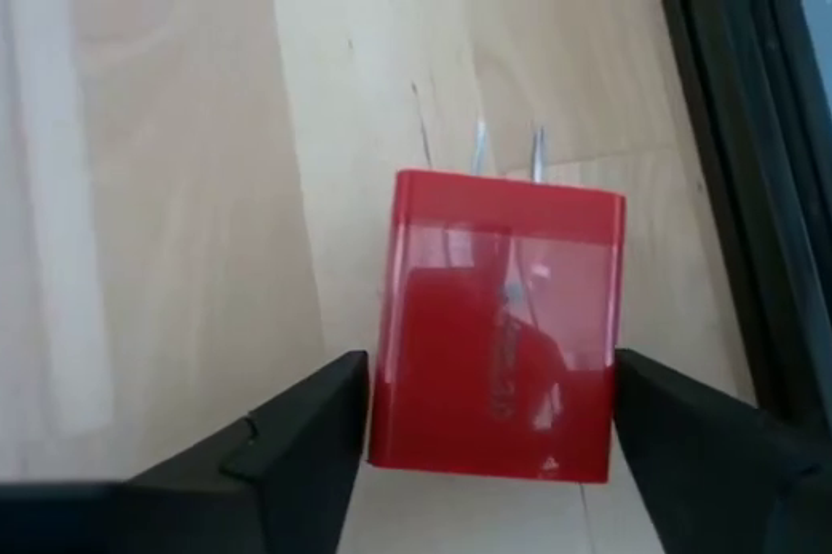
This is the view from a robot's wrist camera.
The true width of the red block is 1.7 in.
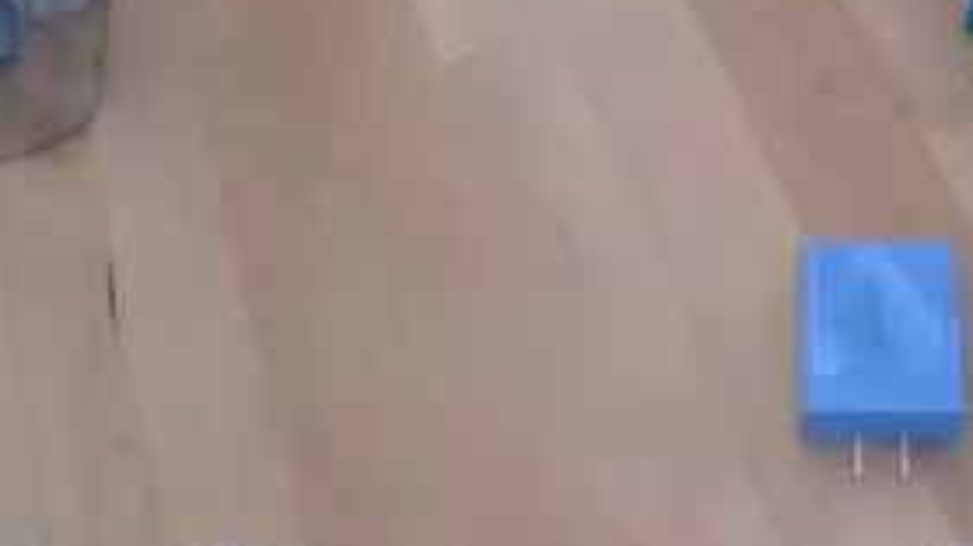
The true width of the light blue rectangular block near column 876, row 288 is 1.8 in.
